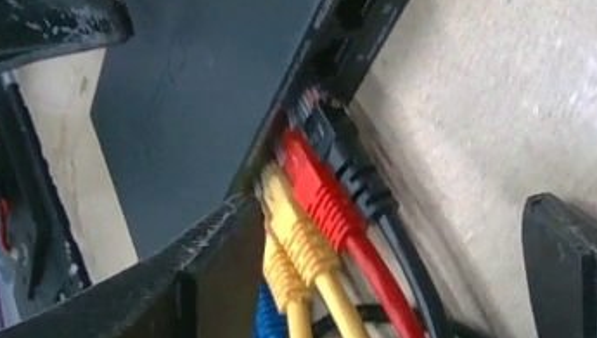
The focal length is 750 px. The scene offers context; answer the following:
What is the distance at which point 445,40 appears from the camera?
167 millimetres

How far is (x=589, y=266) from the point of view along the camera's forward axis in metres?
0.100

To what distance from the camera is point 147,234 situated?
10.61 inches

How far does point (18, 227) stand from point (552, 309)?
0.452m

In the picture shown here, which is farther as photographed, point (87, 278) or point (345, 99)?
point (87, 278)

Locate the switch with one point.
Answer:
[227,30]

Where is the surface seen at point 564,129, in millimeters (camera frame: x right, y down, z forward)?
(52, -8, 141)

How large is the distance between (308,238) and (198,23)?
2.80 inches

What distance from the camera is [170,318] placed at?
0.092 metres

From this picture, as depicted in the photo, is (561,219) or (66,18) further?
(66,18)

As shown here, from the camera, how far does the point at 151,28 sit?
9.89 inches

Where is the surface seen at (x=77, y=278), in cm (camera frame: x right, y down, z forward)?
(-12.3, 6.1, 44.8)

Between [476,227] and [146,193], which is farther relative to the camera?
[146,193]

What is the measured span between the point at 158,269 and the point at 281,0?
3.60 inches

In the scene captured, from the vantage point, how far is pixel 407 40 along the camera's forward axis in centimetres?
17.8

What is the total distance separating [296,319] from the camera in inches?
7.96

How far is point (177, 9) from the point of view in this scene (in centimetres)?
23.1

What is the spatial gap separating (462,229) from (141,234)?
141 mm

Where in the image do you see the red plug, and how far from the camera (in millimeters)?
(320,196), 190 millimeters
